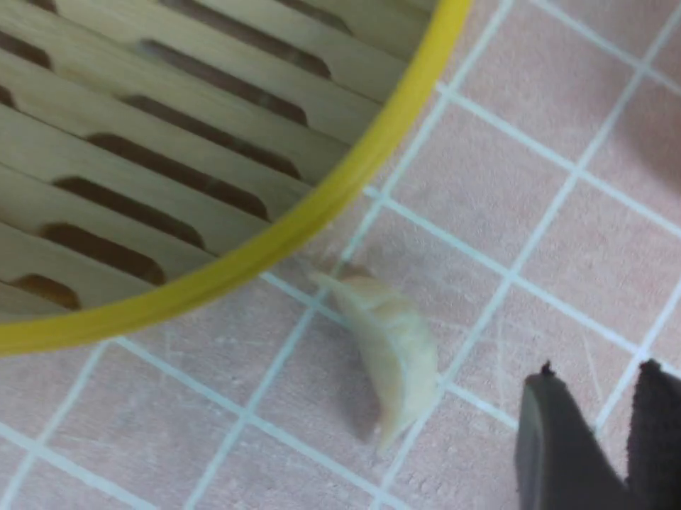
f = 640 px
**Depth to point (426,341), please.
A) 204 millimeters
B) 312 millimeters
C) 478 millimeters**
A) 204 millimeters

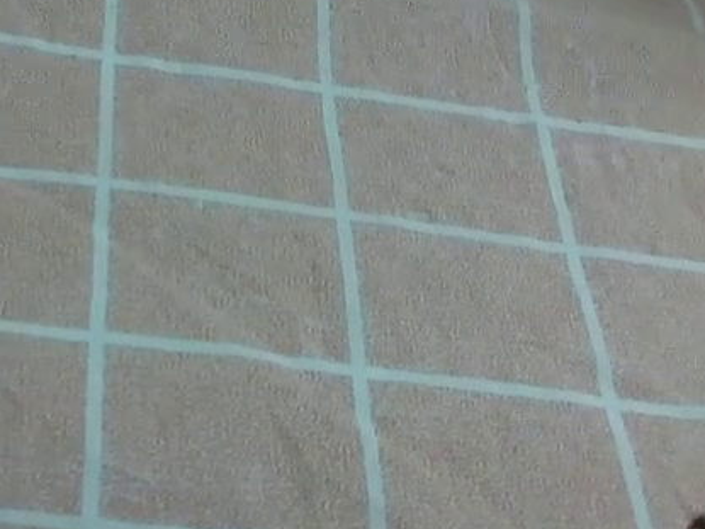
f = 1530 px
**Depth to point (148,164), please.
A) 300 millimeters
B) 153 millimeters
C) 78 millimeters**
A) 300 millimeters

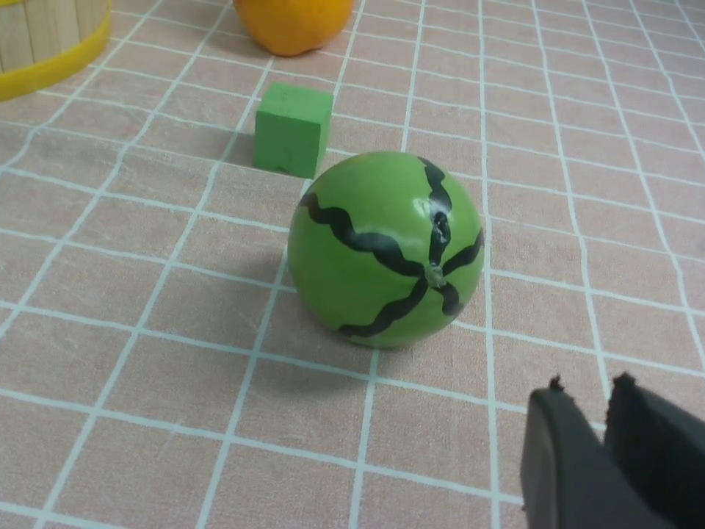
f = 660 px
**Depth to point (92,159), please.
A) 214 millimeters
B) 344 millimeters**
B) 344 millimeters

